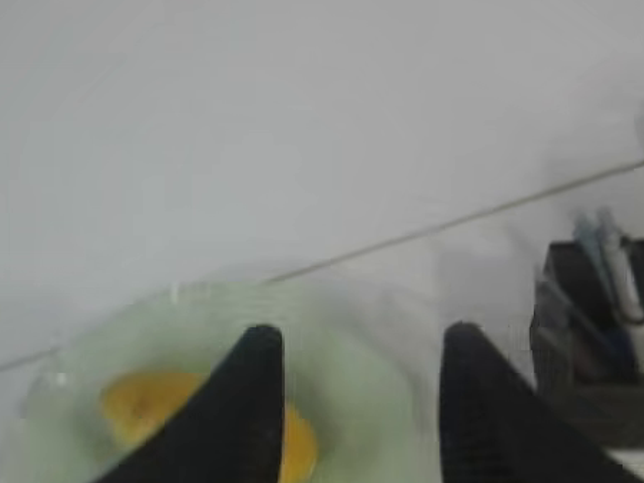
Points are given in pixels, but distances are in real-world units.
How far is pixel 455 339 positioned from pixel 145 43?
536 millimetres

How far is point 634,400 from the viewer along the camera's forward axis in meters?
0.30

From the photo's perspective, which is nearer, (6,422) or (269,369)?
(269,369)

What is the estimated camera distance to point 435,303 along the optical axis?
17.12 inches

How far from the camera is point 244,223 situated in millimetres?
485

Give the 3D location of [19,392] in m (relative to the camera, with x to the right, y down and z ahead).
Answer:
(-0.182, 0.090, 0.444)

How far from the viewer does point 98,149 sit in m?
0.53

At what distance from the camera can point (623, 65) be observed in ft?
1.67

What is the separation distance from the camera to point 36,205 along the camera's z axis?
515mm

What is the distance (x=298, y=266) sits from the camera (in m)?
0.46

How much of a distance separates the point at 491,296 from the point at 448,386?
0.33 meters

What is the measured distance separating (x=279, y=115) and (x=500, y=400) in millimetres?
457

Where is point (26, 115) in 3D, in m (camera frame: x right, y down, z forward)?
(-0.232, -0.100, 0.561)

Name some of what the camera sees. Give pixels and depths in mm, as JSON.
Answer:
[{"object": "plate", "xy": [375, 372], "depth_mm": 362}, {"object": "pen holder", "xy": [640, 362], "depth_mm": 325}]

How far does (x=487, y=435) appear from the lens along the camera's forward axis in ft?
0.29

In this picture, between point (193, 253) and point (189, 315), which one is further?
point (193, 253)

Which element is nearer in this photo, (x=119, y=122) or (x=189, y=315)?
(x=189, y=315)

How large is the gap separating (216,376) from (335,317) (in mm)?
341
